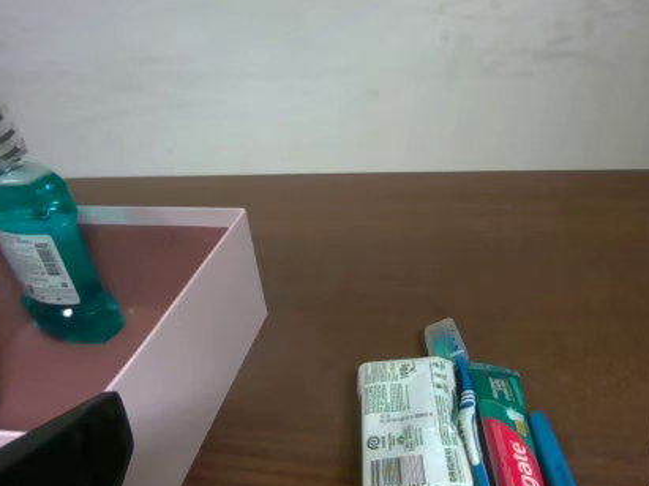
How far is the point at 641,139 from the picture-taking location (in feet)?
1.796

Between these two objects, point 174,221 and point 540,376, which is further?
point 174,221

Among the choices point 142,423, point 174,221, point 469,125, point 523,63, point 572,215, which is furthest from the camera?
point 469,125

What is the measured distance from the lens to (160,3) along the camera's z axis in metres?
0.579

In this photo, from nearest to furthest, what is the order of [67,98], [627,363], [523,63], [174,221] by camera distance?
[627,363]
[174,221]
[523,63]
[67,98]

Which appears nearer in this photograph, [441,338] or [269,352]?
[441,338]

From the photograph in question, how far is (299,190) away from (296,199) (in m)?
0.025

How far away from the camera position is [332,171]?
646mm

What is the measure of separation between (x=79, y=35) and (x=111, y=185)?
0.592ft

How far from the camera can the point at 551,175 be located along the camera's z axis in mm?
575

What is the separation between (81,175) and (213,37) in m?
0.282

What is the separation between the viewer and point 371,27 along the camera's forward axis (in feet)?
1.790

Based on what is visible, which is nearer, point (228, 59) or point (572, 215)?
point (572, 215)

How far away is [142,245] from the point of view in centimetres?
39.5

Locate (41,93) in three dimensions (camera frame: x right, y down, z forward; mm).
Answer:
(-351, -187, 670)

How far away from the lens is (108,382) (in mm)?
363

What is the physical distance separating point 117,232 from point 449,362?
25.6cm

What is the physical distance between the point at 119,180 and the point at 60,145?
9.1 cm

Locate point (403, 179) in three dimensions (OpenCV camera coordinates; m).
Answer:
(0.096, -0.077, 0.608)

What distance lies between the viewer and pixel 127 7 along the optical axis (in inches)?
23.20

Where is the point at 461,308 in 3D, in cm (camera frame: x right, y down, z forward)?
(10.7, 5.1, 38.9)

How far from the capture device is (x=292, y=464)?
289mm
